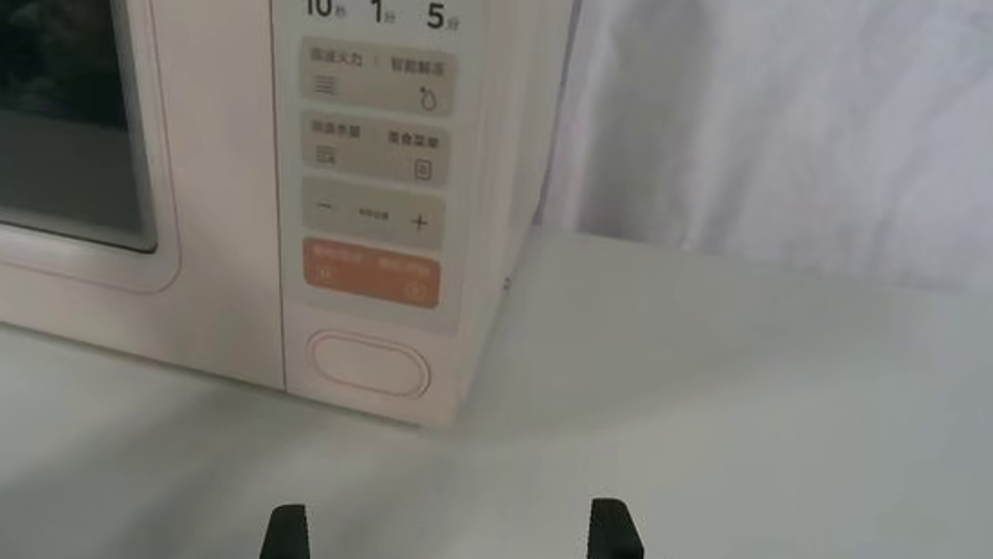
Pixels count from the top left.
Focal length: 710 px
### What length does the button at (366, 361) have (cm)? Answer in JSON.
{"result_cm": 5.7}

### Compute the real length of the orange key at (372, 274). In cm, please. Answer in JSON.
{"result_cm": 5.8}

